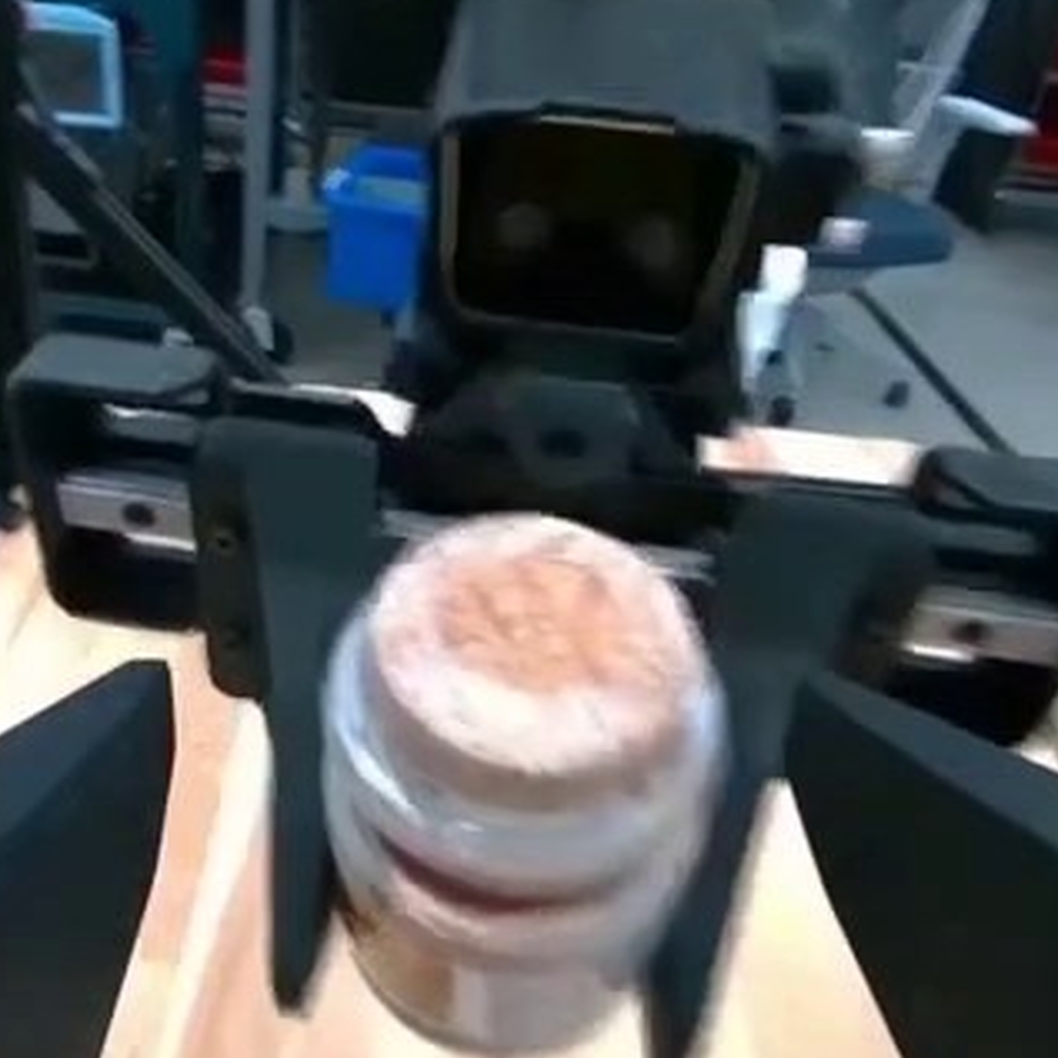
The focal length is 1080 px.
Prompt: What's the actual width across the cork lid at <539, 655>?
Response: 0.030 meters.

Prompt: What is the distance between the camera and the cork lid at <539, 655>?
(A) 0.203 meters (B) 0.049 meters (C) 0.100 meters
Response: (C) 0.100 meters

